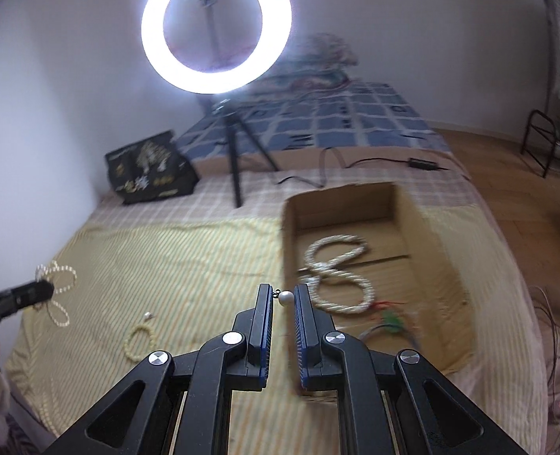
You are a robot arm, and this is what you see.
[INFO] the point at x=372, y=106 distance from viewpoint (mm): 855
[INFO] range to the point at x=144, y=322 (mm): 289
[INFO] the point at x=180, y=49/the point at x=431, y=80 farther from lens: point at x=431, y=80
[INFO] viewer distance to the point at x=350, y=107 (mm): 860
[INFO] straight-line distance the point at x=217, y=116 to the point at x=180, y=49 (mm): 806
